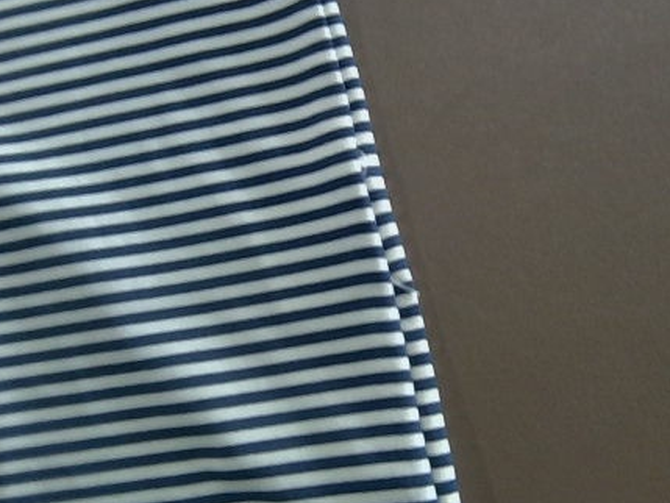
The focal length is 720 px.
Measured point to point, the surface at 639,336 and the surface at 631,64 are 67 mm apart.
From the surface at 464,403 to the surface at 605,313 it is 41 mm.
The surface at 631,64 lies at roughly 174 mm from the camera.
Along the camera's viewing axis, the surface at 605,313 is 171 mm out.
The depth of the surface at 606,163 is 173 mm.
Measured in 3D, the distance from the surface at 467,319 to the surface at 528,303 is 15 mm.
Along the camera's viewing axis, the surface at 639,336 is 169 mm out.
